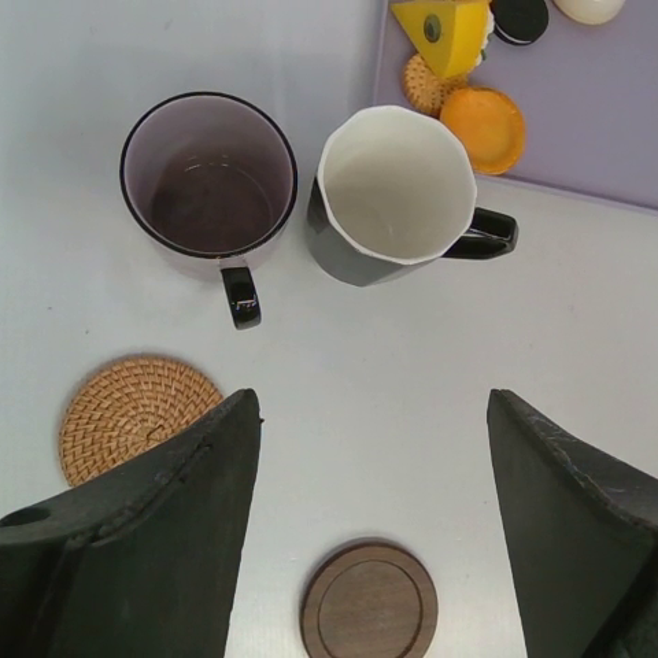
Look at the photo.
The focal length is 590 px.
Q: Someone faces the lens and wants the orange sweet. Starting from the mauve mug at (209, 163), which way should they reach, their right or left?
A: Left
Q: Which direction, left or right in the image, do you nudge the orange sweet to move it nearer the mauve mug?
A: Left
Q: Viewed in portrait after an anticlockwise quarter-turn, does the wicker coaster at (148, 396) lie toward the top or bottom?
A: Bottom
